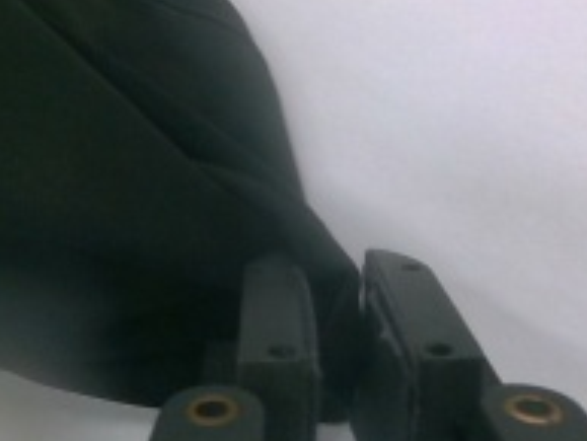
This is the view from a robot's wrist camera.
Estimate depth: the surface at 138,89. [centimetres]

Its depth is about 13.2 cm.

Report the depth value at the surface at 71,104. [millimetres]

The surface at 71,104 sits about 109 mm away.

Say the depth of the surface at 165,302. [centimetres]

Approximately 10.7 cm.

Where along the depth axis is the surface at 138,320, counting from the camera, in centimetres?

10.8 cm or so.

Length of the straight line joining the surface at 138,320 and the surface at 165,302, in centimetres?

roughly 0.6 cm

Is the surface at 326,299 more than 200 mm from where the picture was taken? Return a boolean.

false

